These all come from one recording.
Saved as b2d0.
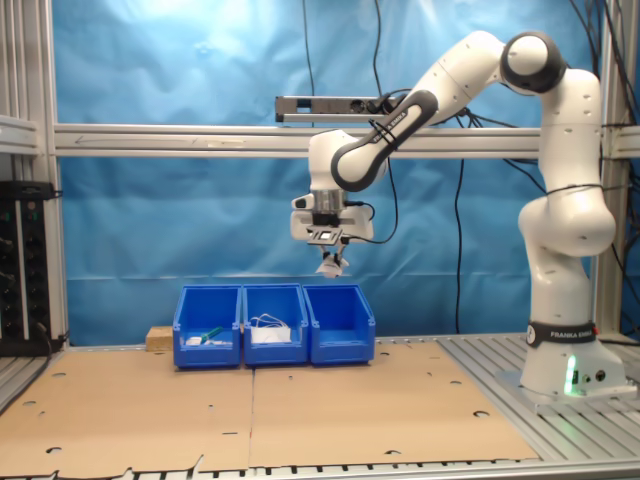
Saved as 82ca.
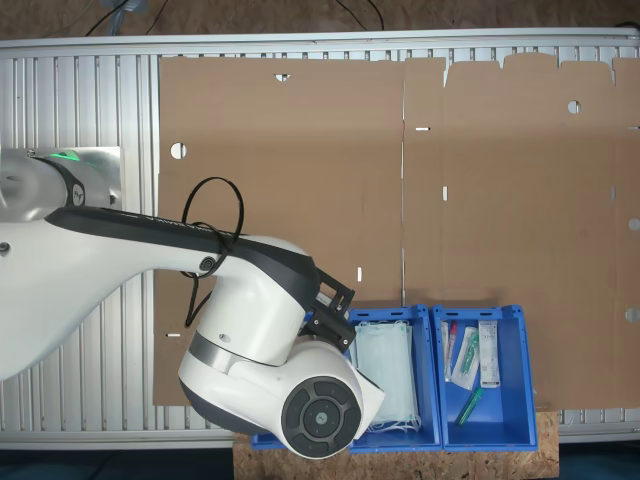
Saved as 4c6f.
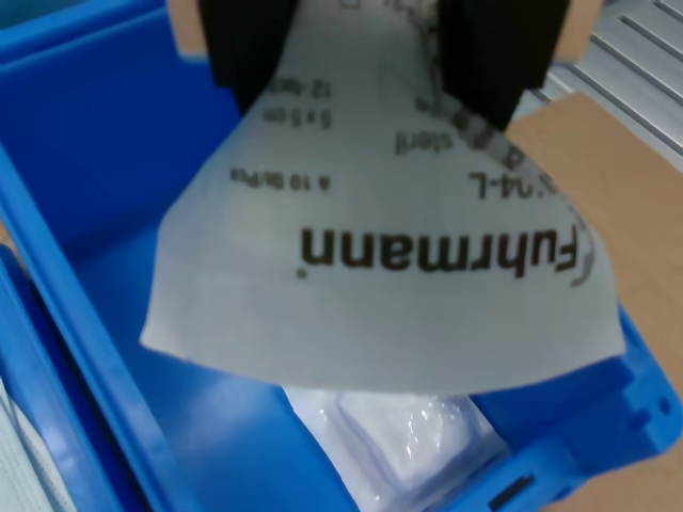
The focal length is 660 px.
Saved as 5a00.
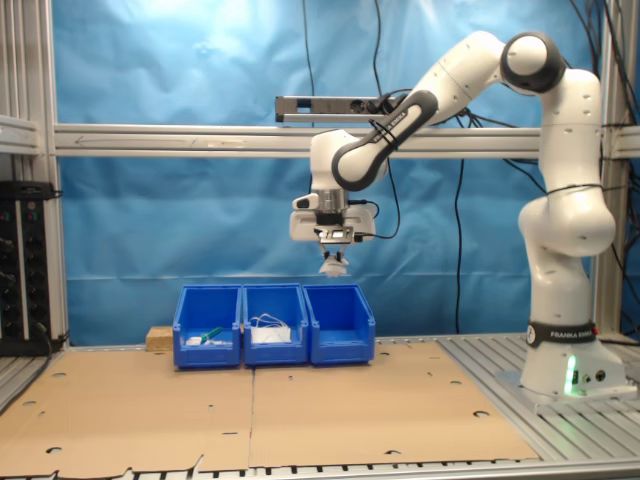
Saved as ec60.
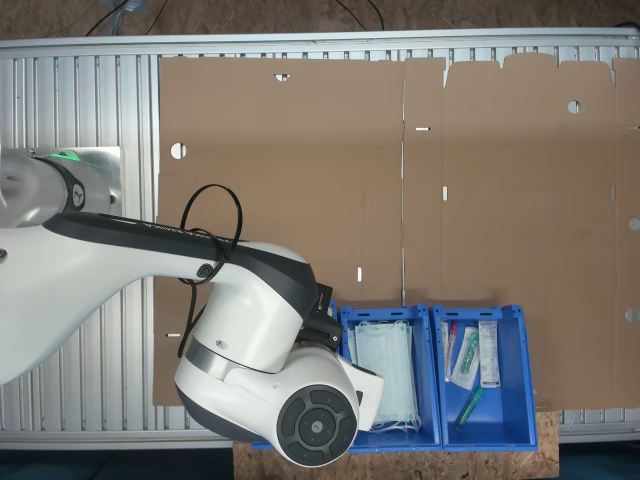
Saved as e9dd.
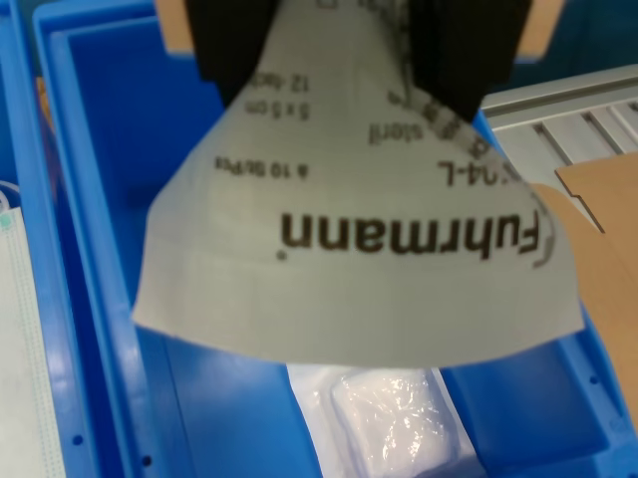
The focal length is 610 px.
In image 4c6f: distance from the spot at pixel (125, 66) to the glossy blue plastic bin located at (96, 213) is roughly 0.084 m
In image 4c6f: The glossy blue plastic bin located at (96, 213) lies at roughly 0.321 m from the camera.
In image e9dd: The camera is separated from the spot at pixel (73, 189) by 0.204 m.
